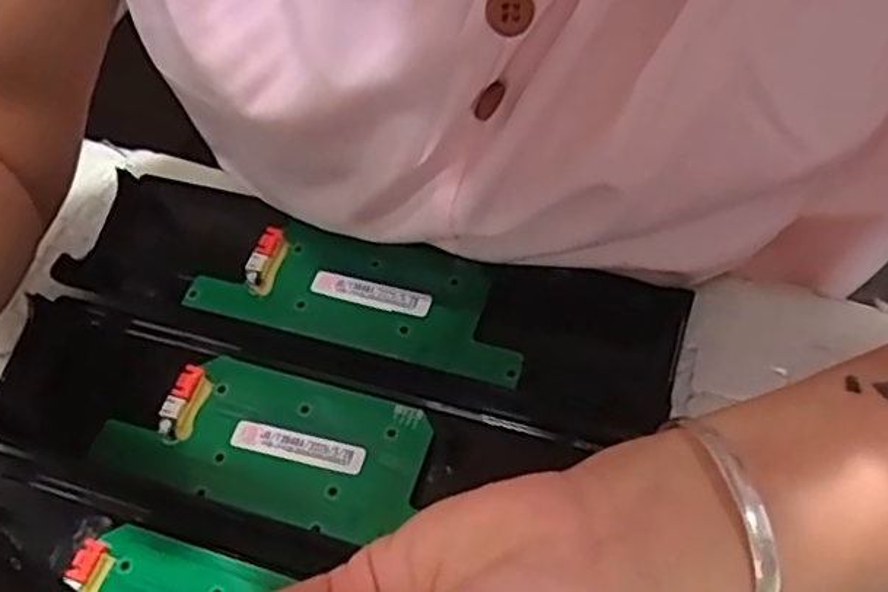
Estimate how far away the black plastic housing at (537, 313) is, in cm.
33.7
